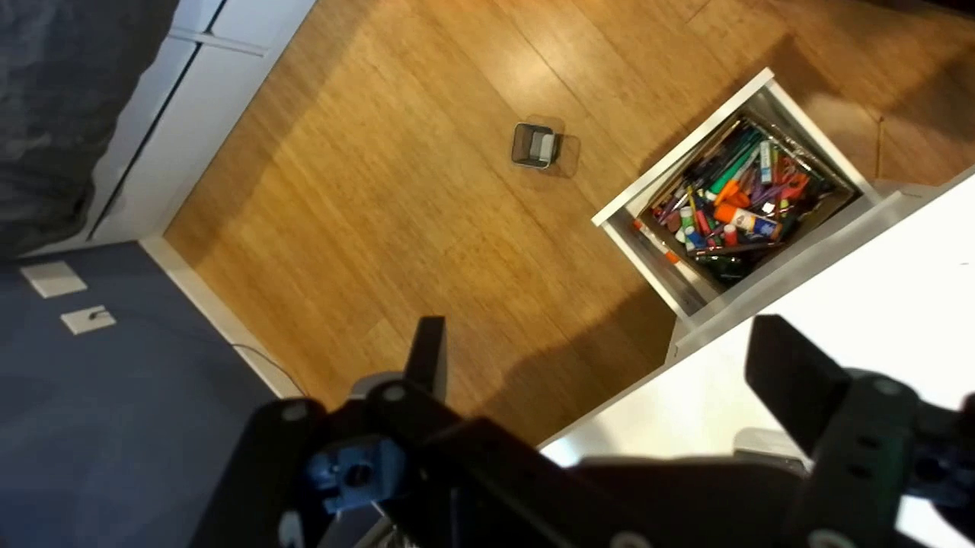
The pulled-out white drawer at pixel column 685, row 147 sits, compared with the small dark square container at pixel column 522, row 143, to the right in the photo.
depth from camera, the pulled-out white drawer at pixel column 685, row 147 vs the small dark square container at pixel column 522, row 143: closer
